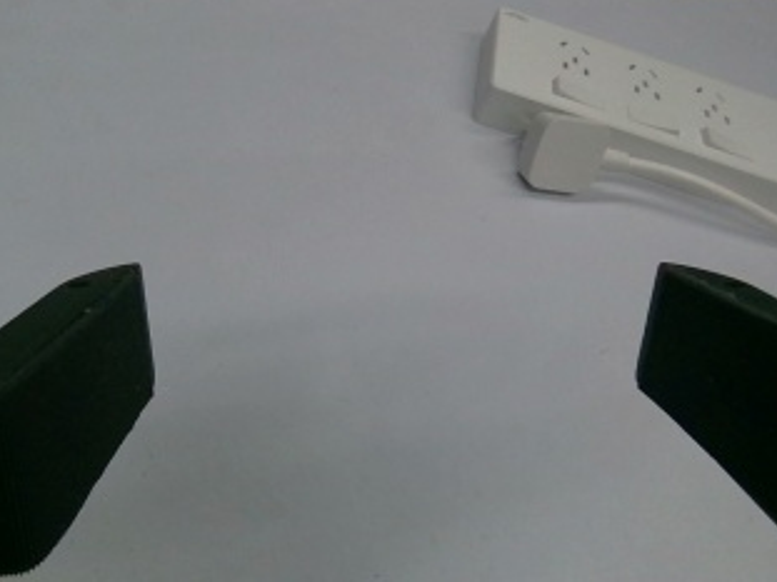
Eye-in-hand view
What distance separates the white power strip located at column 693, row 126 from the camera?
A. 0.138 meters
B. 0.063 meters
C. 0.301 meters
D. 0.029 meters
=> C
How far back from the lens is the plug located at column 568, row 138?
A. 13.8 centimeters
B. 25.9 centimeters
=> B
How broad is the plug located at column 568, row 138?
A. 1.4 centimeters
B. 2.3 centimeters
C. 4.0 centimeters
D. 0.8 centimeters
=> C
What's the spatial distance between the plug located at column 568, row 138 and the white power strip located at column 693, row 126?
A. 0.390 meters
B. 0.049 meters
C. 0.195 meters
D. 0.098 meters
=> D
